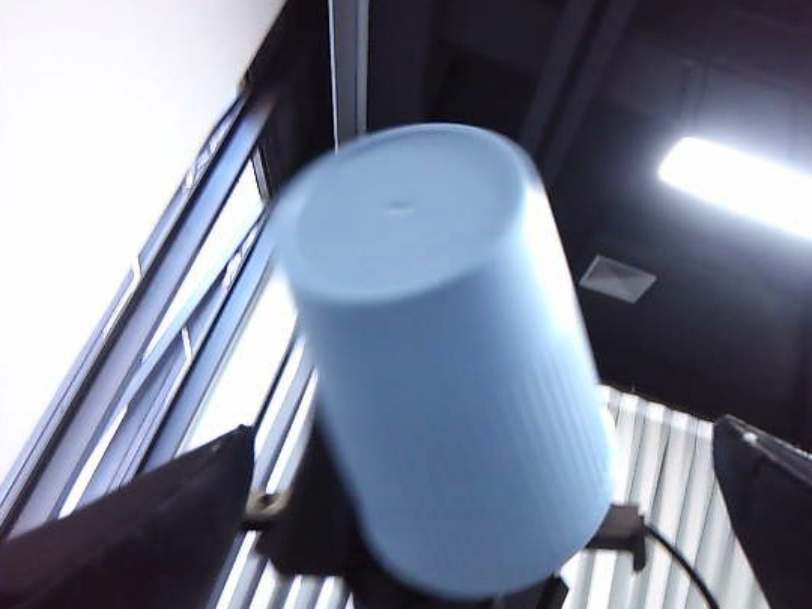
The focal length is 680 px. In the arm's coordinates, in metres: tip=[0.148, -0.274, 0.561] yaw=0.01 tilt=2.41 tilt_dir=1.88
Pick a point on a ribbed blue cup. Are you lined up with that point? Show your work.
Ribbed blue cup: pixel (421, 254)
Where the gripper would land if lowered straight down: (484, 442)
Gap right in the picture ≈ -0.023 m
Gap up in the picture ≈ -0.005 m (as if seen from straight overhead; perspective puts the point's pixel above the landing spot)
Picture right, in the arm's axes = (cos(yaw), sin(yaw)) = (cos(0.01), sin(0.01)) = (1.000, 0.010)
Picture up, in the arm's axes = (-sin(yaw), cos(yaw)) = (-0.010, 1.000)
Move = gap right · picture right + gap up · picture up = -0.023 · (1.000, 0.010) + (-0.005) · (-0.010, 1.000) = (-0.023, -0.005) m
New position = tip + move = (0.148, -0.274) + (-0.023, -0.005) = (0.125, -0.279) m
Length of the move = √((-0.023)² + (-0.005)²) = 0.024 m
Lined up (within 0.02 m)? 0.024 ≥ 0.02, so no
